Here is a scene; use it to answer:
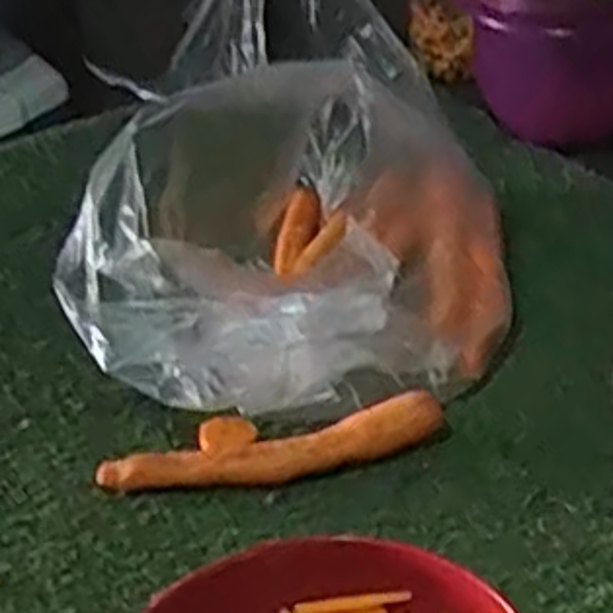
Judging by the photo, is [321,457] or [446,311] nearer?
[321,457]

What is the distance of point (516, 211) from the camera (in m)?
0.705

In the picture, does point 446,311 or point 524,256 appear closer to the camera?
point 446,311

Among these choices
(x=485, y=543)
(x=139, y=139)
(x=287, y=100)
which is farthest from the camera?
(x=287, y=100)

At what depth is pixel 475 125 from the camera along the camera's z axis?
79.6 centimetres

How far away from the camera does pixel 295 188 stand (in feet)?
2.223

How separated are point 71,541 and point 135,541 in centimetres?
2.9

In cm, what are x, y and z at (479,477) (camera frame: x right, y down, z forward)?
(8.1, 8.0, 51.7)

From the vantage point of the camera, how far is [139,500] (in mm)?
508

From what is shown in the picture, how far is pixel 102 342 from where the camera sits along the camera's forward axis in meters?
0.487

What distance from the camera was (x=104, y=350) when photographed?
0.484 m

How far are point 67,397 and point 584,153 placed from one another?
15.23 inches

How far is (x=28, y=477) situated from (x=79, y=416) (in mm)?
46

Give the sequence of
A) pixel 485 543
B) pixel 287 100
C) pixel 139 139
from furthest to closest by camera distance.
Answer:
pixel 287 100 → pixel 139 139 → pixel 485 543

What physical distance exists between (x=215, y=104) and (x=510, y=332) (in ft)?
0.634

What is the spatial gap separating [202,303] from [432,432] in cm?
12.8

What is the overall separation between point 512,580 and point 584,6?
0.365 meters

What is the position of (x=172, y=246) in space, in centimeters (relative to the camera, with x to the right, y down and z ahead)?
(-6.4, -2.8, 53.4)

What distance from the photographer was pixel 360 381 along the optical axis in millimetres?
535

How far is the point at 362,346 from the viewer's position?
51.6cm

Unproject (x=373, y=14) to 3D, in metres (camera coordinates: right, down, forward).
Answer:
(0.040, -0.172, 0.661)

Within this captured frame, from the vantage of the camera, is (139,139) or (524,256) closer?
(139,139)

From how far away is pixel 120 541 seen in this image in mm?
493
